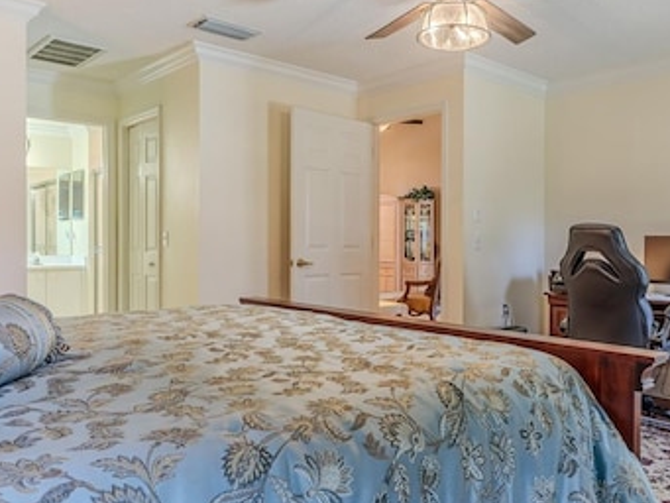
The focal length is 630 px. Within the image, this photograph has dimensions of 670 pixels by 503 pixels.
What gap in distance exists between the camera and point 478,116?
4.59m

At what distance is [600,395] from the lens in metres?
1.54

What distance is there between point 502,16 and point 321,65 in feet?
6.67

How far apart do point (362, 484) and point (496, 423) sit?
376 millimetres

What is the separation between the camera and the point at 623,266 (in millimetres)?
3280

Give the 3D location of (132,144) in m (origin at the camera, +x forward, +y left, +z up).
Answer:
(5.38, 1.64, 0.85)

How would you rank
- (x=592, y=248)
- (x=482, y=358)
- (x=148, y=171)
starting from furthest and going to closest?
(x=148, y=171), (x=592, y=248), (x=482, y=358)

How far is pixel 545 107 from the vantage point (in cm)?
518

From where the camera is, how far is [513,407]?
126cm

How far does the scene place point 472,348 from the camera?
159cm

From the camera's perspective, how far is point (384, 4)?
3584 mm

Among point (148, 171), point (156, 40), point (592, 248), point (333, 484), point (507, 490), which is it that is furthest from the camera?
point (148, 171)

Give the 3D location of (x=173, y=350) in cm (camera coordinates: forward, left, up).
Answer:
(161, 41, -26)

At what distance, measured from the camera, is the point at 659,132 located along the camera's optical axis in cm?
445

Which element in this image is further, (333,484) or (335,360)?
(335,360)

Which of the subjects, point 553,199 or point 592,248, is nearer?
point 592,248

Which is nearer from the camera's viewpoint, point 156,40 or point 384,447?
point 384,447

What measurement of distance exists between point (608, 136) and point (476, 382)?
4078 mm

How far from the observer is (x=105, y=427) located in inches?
37.8

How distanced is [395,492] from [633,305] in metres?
2.77

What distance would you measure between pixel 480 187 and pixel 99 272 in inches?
130

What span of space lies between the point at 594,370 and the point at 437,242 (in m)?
7.10

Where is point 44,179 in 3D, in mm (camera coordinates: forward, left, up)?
(6907, 3030, 721)
